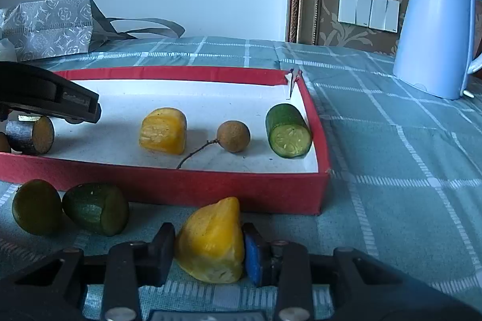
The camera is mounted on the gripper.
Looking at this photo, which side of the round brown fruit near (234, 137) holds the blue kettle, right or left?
Right

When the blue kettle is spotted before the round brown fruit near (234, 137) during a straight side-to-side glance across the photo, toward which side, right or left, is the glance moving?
Left

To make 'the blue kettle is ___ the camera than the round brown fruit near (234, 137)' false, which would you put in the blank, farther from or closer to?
Closer to

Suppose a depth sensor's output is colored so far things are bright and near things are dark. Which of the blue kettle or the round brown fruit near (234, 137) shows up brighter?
The blue kettle

